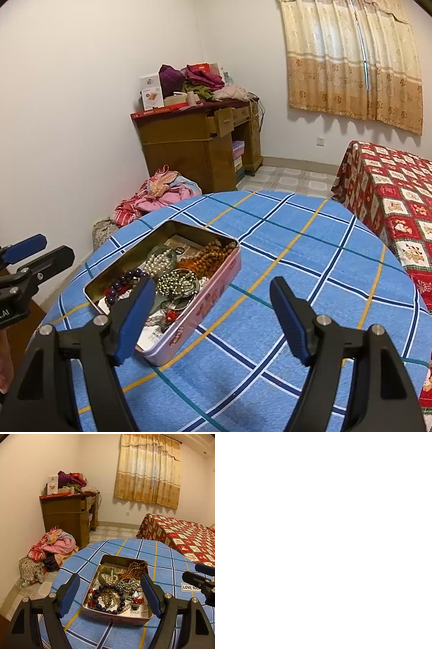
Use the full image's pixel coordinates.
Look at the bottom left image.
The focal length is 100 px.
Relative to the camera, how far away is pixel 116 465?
169.3cm

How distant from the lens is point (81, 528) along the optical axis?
1.239m

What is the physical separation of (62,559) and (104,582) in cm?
94.3

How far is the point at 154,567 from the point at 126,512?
2.026 meters

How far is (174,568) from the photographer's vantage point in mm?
326

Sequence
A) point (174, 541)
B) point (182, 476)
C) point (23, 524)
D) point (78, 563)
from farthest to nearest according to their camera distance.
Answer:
point (182, 476) → point (23, 524) → point (174, 541) → point (78, 563)

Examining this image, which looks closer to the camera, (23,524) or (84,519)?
(23,524)

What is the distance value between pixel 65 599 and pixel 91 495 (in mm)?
1604

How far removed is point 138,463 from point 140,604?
2327 millimetres

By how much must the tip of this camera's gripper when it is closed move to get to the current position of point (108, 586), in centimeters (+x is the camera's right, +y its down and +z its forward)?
(0.0, 6.8, 10.9)

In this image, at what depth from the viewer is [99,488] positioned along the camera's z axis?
1985 mm

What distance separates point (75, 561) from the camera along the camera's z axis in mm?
343

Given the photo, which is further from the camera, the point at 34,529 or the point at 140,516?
the point at 140,516

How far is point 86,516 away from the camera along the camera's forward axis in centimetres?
133.3

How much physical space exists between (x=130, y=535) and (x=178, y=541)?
1.450m

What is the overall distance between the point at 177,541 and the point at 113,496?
5.860ft

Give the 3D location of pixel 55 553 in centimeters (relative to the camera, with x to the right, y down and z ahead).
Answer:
(-57.5, 12.2, 102.3)

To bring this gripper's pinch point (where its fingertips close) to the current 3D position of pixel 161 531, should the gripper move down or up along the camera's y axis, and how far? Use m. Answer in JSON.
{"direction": "up", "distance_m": 0.138}

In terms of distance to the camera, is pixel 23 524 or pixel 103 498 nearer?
pixel 23 524

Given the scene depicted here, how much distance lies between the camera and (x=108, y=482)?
6.254 ft

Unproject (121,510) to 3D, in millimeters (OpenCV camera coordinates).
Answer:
(308, -695, 2192)

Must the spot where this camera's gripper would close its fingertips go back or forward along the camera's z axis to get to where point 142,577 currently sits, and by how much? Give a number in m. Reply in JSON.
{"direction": "back", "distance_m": 0.023}

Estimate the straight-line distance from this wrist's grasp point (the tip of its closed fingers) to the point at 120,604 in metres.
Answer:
0.128

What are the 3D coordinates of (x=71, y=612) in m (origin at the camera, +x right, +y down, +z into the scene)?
(-0.084, 0.160, 0.181)

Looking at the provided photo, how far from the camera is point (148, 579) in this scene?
9.5 cm

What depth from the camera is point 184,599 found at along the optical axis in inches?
8.17

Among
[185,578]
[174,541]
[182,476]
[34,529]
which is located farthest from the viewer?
[182,476]
